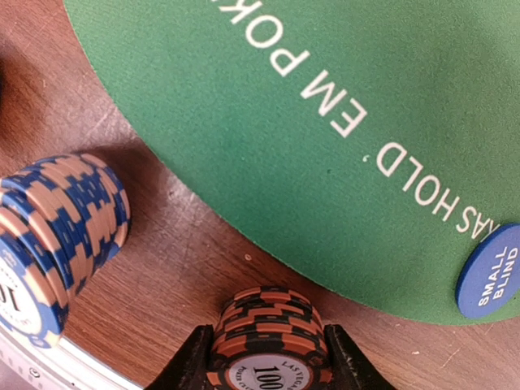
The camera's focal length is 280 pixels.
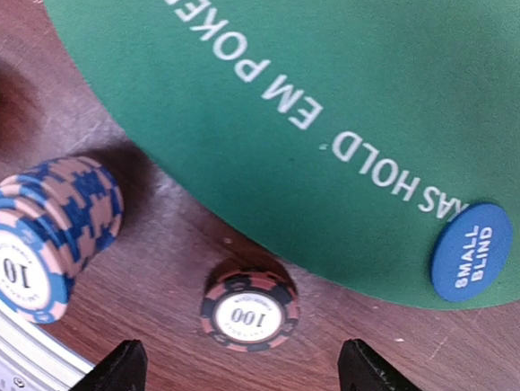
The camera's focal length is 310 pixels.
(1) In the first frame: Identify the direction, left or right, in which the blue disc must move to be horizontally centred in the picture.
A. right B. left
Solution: B.
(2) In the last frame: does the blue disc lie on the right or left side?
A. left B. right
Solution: B.
